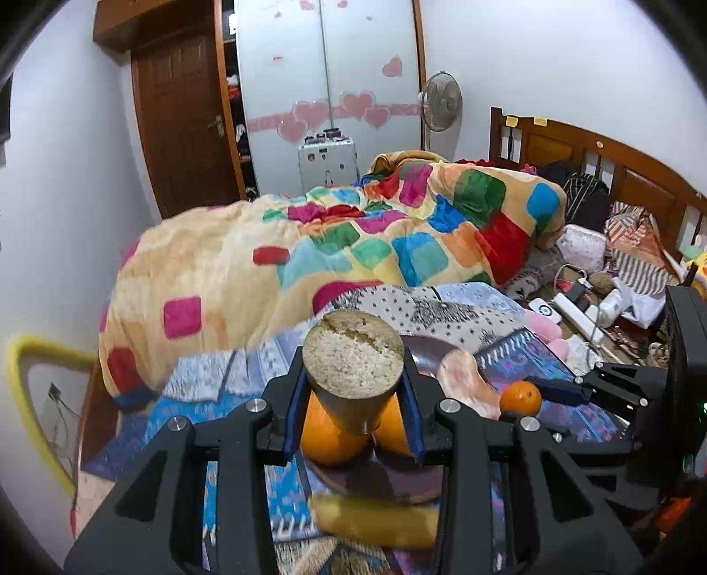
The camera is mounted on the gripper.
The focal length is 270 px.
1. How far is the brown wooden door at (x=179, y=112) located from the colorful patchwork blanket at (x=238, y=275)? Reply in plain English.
It's about 2287 millimetres.
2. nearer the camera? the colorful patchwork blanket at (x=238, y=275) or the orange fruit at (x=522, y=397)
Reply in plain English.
The orange fruit is closer to the camera.
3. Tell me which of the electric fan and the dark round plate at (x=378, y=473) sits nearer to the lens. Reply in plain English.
Closer: the dark round plate
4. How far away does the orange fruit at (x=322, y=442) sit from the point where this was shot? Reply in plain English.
Roughly 185 millimetres.
